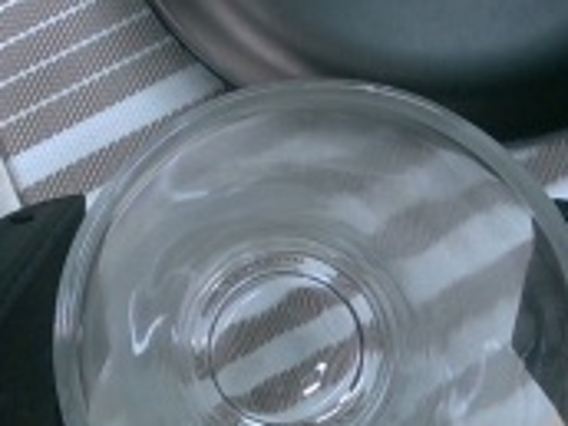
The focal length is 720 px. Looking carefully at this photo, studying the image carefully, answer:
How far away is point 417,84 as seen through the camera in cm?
22.8

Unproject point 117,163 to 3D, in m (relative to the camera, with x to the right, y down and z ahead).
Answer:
(-0.054, -0.016, 0.227)

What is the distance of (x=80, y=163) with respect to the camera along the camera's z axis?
22.6 centimetres

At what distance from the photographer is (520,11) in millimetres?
234

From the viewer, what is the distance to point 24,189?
8.84 inches

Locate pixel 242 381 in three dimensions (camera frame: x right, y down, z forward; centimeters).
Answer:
(-1.1, 4.6, 19.4)

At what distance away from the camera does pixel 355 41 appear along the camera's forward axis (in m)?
0.232

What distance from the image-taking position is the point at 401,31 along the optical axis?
0.764 ft

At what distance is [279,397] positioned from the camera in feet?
0.630

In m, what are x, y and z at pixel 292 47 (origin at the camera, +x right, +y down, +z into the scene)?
(0.002, -0.052, 0.229)

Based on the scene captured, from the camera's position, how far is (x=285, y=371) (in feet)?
0.635

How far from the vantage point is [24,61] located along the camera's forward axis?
0.234 meters
